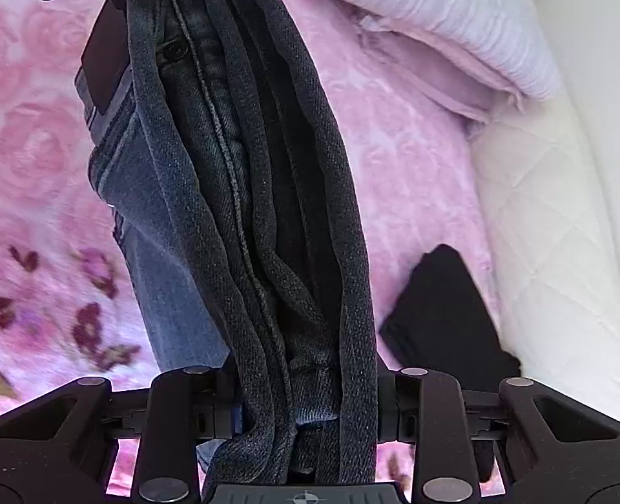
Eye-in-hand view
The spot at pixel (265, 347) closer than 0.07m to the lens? No
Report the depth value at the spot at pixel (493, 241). I'd estimate 104.9cm.
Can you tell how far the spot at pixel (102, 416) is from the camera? 7.9cm, roughly.
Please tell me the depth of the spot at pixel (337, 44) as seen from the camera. 88.0cm or so.
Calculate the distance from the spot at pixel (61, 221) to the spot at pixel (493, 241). I'd say 92.5cm.
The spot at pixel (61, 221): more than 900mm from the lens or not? No
